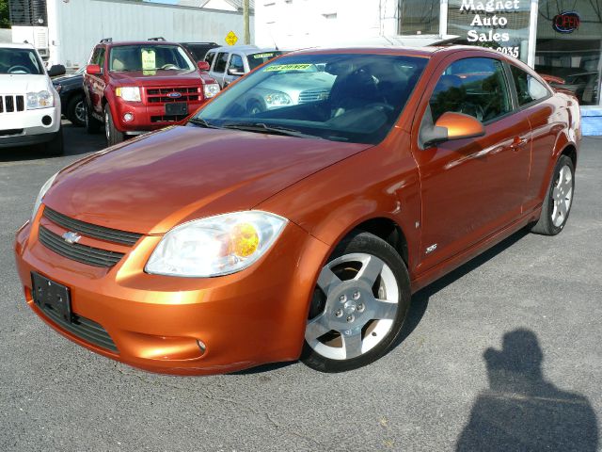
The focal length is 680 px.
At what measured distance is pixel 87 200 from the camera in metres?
3.12

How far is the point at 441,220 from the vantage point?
3727 millimetres

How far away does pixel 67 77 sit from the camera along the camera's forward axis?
14594mm

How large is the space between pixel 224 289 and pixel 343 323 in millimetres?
759

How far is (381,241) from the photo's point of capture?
3.26 meters

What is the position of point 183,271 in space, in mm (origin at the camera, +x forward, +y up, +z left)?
(2729, -183, 469)

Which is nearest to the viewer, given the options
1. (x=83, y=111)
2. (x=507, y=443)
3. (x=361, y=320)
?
(x=507, y=443)

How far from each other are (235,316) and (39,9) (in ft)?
123

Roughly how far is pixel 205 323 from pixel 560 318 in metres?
2.32

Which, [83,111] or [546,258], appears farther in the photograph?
[83,111]

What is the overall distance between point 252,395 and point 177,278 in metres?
0.75

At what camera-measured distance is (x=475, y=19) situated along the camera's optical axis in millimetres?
15750

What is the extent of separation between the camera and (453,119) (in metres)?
3.62

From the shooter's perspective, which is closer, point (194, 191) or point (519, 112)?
point (194, 191)

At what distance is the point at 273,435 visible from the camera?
2.81 meters

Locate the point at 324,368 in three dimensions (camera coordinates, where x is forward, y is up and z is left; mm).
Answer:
(3217, -672, -109)

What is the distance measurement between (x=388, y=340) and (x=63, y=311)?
155cm

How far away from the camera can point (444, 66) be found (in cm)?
397

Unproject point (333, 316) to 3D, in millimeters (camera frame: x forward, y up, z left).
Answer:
(3150, -419, -150)

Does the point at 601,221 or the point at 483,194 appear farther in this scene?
the point at 601,221

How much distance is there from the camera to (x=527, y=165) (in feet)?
15.3

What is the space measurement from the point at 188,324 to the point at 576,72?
15.1 meters

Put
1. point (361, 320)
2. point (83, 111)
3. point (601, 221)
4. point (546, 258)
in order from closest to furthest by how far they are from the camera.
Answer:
point (361, 320) < point (546, 258) < point (601, 221) < point (83, 111)
